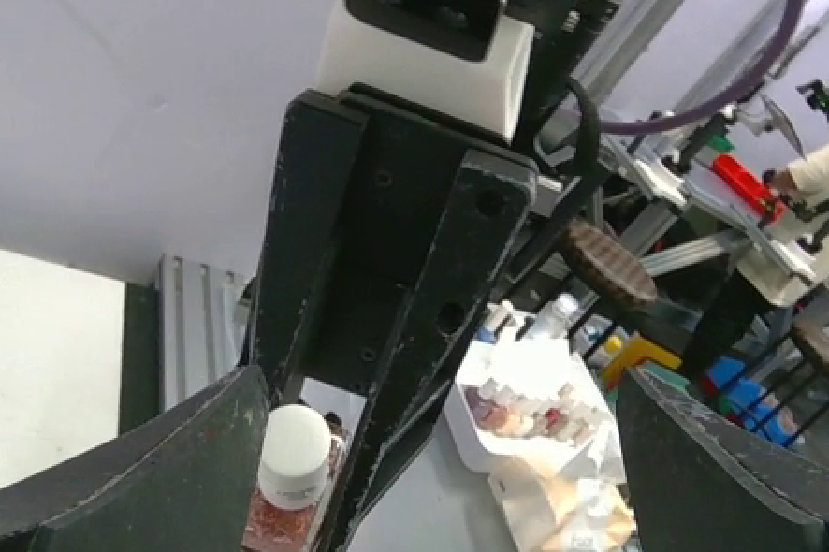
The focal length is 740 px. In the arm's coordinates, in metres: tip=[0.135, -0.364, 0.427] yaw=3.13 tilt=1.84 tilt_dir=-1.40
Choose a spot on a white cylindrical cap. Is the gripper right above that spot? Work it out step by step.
White cylindrical cap: pixel (296, 451)
Spot straight below the gripper: (314, 533)
Offset right in the image: about -0.016 m
Offset up in the image: about -0.003 m
Image right, in the arm's axes = (cos(yaw), sin(yaw)) = (cos(3.13), sin(3.13)) = (-1.000, 0.012)
Image up, in the arm's axes = (-sin(yaw), cos(yaw)) = (-0.012, -1.000)
Move = offset right * image right + offset up * image up = -0.016 * (-1.000, 0.012) + (-0.003) * (-0.012, -1.000) = (0.016, 0.003) m
New position = tip + move = (0.135, -0.364) + (0.016, 0.003) = (0.151, -0.361) m
Distance to move = sqrt(0.016^2 + 0.003^2) = 0.016 m
Lined up (within 0.02 m)? 0.016 < 0.02, so yes
